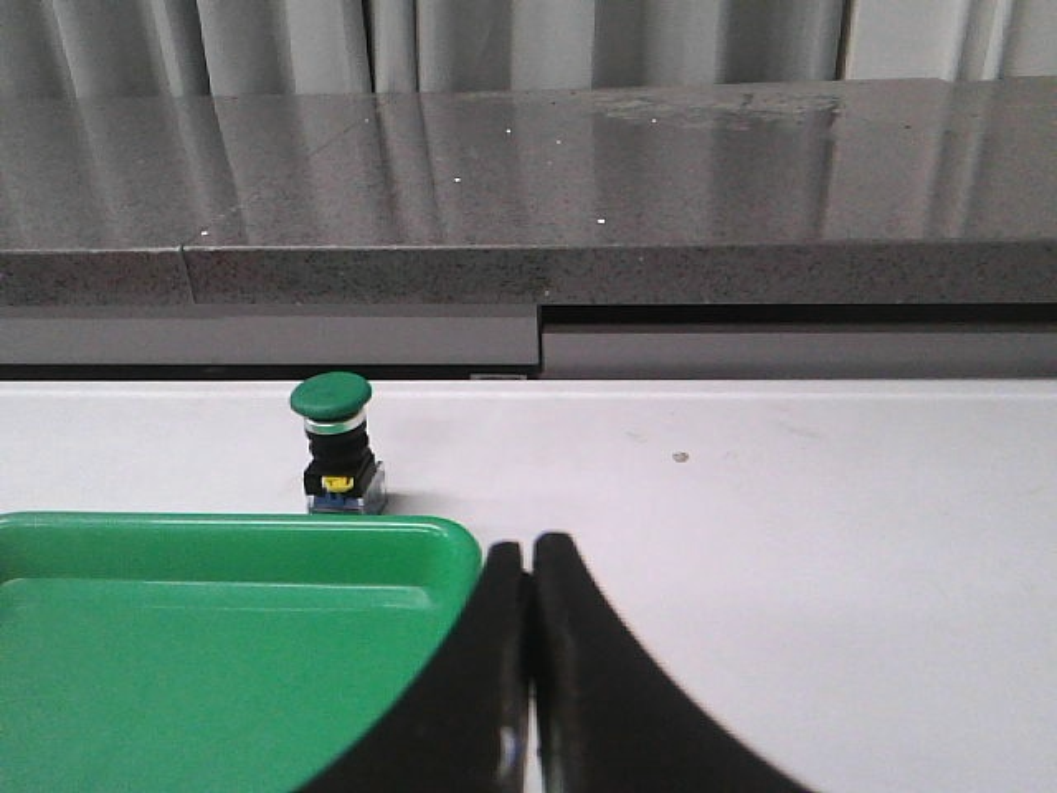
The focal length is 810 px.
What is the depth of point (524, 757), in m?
0.065
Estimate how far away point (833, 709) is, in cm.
30.9
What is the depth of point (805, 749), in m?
0.294
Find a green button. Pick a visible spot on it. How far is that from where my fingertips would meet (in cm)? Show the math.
Where the fingertips would meet: at (539, 599), depth ≈ 11.7 cm
Green button: at (336, 395), depth ≈ 38.6 cm
Ahead = object depth - fingertip depth = 38.6 - 11.7 = 26.9 cm
Right of the fingertips ≈ -9.6 cm
Down from the fingertips ≈ -2.4 cm
Straight-line distance = √(ahead² + right² + down²) = √(26.9² + (-9.6)² + (-2.4)²) = 28.7 cm
